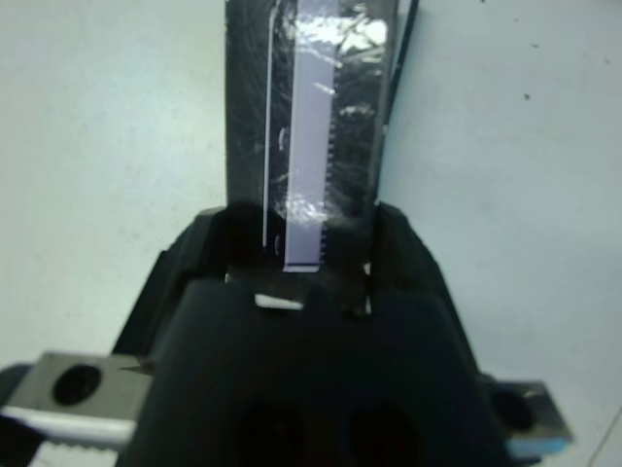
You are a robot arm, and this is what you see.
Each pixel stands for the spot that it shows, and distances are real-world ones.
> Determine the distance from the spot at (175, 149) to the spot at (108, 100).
Approximately 1.5 inches.
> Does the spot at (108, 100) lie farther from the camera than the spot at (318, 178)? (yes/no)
Yes.
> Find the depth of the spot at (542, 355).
Approximately 5.3 inches.
